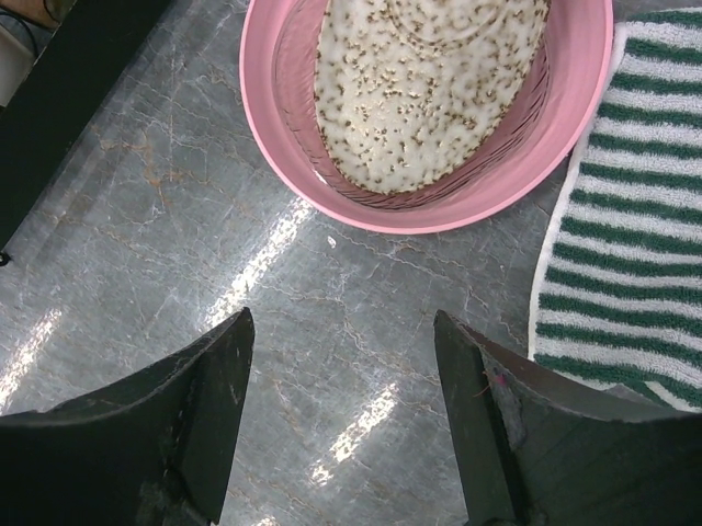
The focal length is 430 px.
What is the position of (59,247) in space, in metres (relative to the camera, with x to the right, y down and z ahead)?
(-0.219, -0.013, 0.321)

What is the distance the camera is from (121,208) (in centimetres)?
30.8

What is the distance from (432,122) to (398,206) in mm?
50

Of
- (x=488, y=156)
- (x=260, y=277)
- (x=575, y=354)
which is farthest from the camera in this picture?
(x=260, y=277)

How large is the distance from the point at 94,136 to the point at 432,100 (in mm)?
243

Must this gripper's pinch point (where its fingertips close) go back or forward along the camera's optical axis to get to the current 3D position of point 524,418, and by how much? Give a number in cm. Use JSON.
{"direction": "back", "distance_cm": 7.4}

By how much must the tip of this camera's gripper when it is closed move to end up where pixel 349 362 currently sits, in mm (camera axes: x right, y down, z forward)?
(2, 42, 127)

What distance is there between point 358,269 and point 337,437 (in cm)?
11.2

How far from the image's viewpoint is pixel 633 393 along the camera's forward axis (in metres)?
0.220

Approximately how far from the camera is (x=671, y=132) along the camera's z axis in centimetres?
22.0

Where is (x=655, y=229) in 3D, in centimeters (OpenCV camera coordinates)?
(16.1, -1.8, 22.3)

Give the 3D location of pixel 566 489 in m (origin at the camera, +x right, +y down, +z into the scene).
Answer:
(0.032, 0.033, 0.062)

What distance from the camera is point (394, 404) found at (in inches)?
10.65

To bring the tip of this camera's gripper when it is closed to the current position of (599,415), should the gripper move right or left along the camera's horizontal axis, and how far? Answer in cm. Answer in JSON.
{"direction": "right", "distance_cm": 3.9}

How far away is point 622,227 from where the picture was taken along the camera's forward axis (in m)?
0.230

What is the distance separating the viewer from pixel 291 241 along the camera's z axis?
0.920 feet

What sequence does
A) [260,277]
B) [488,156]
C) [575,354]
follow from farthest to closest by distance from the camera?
[260,277]
[488,156]
[575,354]

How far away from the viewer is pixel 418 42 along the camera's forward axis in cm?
23.2

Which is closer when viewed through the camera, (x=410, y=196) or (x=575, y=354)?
(x=575, y=354)

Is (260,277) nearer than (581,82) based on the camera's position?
No

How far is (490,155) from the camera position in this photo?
0.234 m

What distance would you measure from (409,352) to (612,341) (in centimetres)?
11.0

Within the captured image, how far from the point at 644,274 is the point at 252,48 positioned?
0.825 feet

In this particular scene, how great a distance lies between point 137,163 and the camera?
303mm

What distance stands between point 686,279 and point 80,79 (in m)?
0.353

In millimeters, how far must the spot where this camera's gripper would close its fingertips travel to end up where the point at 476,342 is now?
52
